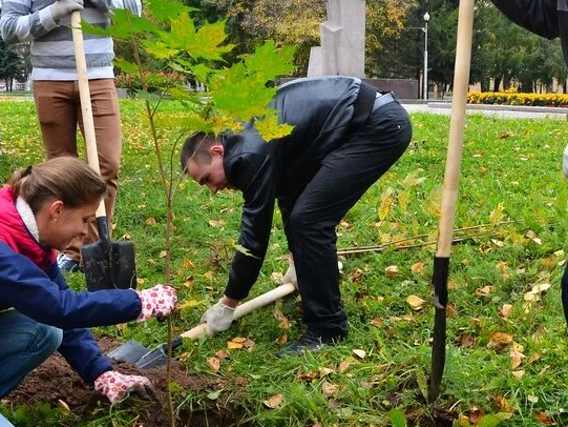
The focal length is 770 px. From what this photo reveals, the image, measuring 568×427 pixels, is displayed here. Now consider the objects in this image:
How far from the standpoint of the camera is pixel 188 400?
9.34 ft

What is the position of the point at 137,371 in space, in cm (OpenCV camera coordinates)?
(-58, 62, 313)

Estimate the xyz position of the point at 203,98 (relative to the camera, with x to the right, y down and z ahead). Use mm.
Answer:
(-238, -340, 2244)

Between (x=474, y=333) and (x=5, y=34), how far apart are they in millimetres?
3026

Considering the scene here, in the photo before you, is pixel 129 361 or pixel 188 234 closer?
pixel 129 361

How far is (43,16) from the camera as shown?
4.11 meters

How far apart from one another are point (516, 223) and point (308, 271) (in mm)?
1956

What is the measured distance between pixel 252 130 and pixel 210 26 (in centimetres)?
106

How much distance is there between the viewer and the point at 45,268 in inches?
100

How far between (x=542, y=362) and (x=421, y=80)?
41.5m

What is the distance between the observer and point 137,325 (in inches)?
149

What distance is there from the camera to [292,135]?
3268 mm

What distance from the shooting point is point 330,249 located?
130 inches

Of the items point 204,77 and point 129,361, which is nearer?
point 204,77

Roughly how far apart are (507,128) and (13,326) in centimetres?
835

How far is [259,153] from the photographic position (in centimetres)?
306

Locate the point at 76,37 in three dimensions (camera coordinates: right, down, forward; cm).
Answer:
(-107, -91, 391)

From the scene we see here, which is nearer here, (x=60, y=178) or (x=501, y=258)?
(x=60, y=178)

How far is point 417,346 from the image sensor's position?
3.25 meters

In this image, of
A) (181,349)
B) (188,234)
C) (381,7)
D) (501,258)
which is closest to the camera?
(181,349)

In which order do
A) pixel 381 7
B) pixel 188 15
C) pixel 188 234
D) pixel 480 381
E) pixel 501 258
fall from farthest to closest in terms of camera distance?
pixel 381 7 > pixel 188 234 > pixel 501 258 > pixel 480 381 > pixel 188 15

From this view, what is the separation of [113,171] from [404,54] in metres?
40.0

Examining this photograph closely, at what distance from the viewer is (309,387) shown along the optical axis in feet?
9.84
